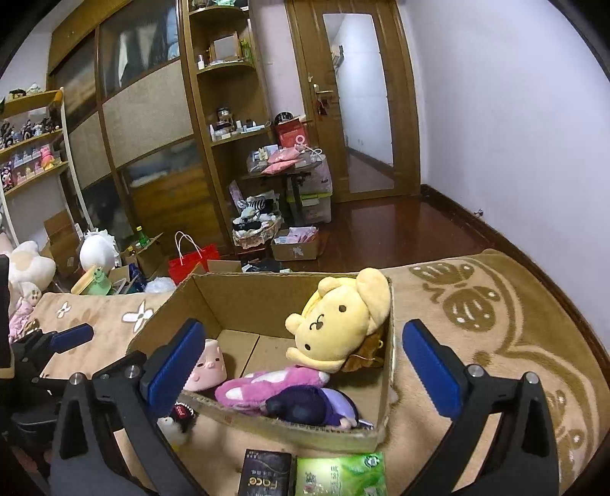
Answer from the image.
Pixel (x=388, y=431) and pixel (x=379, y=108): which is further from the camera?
pixel (x=379, y=108)
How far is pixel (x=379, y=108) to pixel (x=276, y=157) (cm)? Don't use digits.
one hundred twelve centimetres
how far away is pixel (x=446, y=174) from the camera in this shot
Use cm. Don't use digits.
one hundred forty-six centimetres
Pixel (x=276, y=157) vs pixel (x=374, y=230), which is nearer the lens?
pixel (x=276, y=157)
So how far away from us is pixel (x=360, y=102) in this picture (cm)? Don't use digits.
one hundred fifty-three centimetres
